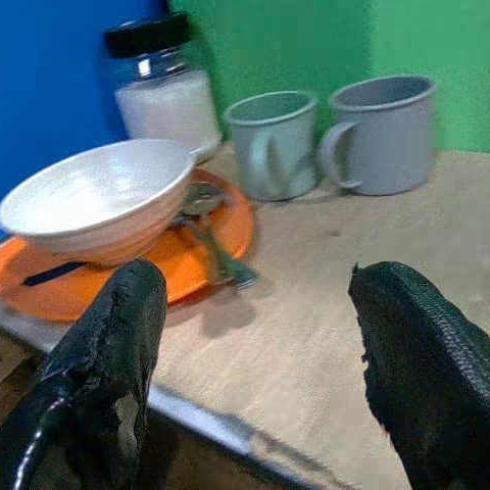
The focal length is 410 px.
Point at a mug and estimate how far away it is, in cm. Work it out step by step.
Pixel: (385, 132)
Edge pixels: (325, 133), (432, 136)
Span in the image = √((432 − 325)² + (136 − 133)²) = 107 px
Physical span ≈ 8.7 cm
Distance = focal length × physical span / span in the image = 410 × 8.7 / 107 = 33.3 cm
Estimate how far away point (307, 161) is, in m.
0.370
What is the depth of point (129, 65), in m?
0.446
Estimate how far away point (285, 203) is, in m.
0.382
